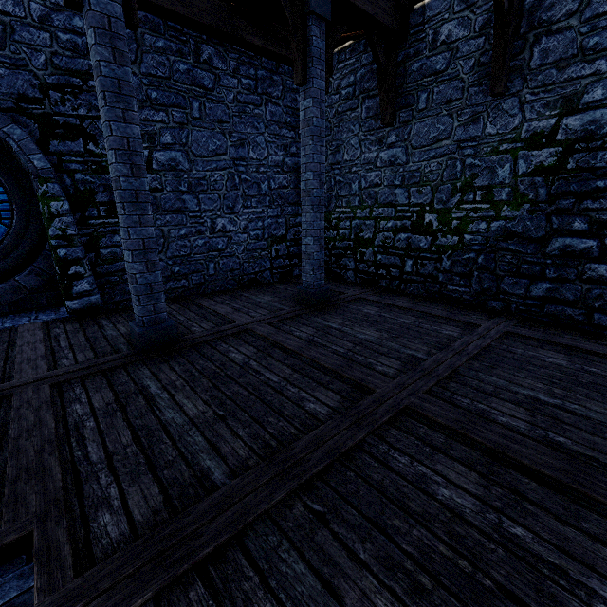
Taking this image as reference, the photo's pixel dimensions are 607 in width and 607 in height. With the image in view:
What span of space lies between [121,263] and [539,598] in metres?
7.37

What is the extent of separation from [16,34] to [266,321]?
238 inches

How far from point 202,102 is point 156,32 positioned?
1.34m

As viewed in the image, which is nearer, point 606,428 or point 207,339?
point 606,428

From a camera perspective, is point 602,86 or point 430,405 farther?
point 602,86

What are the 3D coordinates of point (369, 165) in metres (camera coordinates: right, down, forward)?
(1.68, -3.51, 7.71)

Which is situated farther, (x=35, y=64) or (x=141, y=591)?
(x=35, y=64)

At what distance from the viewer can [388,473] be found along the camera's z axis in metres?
2.28

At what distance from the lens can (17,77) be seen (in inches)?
193

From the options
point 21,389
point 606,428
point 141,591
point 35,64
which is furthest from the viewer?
point 35,64

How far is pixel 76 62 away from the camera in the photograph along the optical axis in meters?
5.32

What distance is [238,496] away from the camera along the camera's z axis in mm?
2078

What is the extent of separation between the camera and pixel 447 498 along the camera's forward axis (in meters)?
2.08

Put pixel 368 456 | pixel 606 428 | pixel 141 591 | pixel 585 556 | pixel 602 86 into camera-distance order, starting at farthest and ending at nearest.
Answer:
pixel 602 86 → pixel 606 428 → pixel 368 456 → pixel 585 556 → pixel 141 591

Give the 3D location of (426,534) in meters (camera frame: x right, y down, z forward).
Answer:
(0.75, 1.41, 1.85)

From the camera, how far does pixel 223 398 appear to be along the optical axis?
3258 millimetres

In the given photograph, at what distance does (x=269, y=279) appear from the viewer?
8992 mm

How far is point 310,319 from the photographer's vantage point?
226 inches

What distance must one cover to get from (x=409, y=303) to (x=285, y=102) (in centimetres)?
626

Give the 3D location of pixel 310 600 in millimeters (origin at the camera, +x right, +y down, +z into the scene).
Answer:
(36, 1505, 1536)

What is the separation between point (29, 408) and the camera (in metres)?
3.09

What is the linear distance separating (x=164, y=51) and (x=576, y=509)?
8.95m

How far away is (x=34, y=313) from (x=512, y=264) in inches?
373
